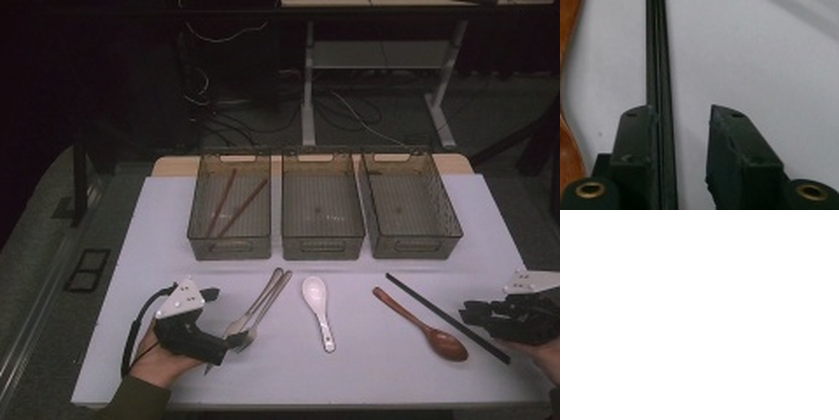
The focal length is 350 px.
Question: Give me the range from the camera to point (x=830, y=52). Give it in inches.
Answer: Somewhere near 6.6in.

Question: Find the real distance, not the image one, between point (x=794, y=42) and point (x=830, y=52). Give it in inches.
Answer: Best guess: 0.6in.

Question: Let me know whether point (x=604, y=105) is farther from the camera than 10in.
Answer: nope

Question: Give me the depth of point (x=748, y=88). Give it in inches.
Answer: Around 6.2in.

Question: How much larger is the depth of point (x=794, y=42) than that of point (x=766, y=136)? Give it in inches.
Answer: Just about 0.9in.

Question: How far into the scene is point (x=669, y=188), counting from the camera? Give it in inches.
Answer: Somewhere near 4.8in.

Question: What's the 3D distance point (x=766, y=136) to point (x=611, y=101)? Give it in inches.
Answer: That's roughly 2.6in.

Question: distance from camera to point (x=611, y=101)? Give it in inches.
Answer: About 5.9in from the camera.

